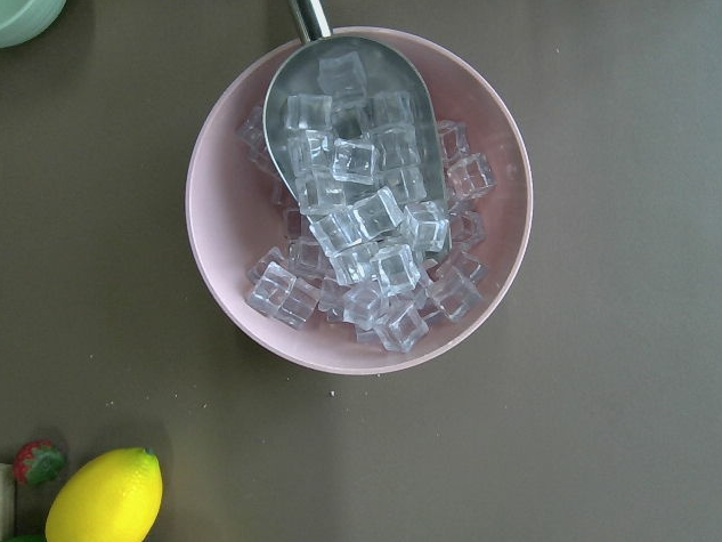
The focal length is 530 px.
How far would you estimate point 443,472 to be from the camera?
393mm

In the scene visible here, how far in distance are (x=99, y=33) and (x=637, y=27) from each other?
1.345 ft

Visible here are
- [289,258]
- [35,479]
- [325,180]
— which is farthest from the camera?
[35,479]

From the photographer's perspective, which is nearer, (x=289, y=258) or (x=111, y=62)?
(x=289, y=258)

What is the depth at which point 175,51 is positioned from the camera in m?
0.409

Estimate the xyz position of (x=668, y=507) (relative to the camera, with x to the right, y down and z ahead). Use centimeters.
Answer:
(22.5, 17.3, 38.3)

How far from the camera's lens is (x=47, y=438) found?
410mm

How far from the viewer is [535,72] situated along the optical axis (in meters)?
0.392

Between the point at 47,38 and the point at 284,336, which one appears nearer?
the point at 284,336

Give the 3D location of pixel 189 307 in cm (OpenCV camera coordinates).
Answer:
(-13.1, 2.8, 40.6)

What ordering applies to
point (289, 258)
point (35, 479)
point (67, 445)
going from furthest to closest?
1. point (67, 445)
2. point (35, 479)
3. point (289, 258)

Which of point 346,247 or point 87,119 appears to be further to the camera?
point 87,119

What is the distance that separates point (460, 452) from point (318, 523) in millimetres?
119

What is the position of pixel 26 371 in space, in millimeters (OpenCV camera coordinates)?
(-261, 79, 412)

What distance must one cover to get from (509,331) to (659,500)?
164 mm

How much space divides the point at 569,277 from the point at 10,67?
1.521 feet

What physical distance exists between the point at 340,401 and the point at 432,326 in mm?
114

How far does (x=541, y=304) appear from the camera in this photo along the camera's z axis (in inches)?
15.36

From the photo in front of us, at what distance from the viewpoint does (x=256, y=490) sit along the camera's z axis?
1.315ft

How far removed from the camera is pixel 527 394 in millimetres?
390

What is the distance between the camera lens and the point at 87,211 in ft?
1.349

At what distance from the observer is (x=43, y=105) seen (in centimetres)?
41.4

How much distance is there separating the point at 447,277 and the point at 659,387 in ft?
0.642
